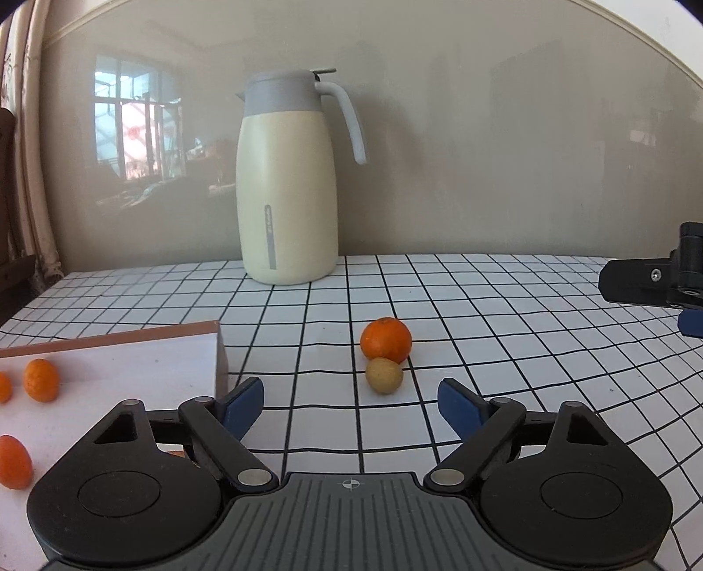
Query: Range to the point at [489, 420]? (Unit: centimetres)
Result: 8.3
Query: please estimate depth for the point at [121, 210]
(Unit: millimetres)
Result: 481
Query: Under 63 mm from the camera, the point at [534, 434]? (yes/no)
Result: No.
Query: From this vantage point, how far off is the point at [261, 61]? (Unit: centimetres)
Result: 39.3
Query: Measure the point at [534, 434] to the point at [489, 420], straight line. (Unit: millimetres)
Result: 17
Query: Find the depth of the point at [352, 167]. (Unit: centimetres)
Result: 47.5
